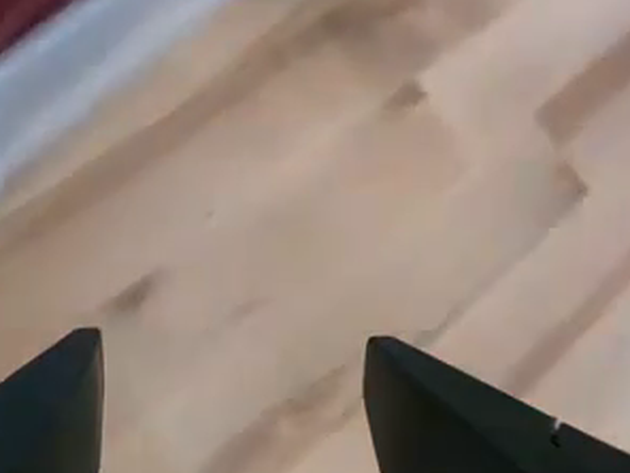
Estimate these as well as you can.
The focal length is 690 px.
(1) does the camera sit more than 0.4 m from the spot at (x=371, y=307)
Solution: no
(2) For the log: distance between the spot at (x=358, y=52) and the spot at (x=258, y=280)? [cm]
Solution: 11.6 cm
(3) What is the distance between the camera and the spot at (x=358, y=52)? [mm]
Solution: 316 mm
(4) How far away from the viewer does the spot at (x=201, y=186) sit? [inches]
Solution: 10.6 in
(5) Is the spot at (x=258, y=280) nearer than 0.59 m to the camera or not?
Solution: yes
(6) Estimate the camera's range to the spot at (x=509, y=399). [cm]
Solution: 9.0 cm
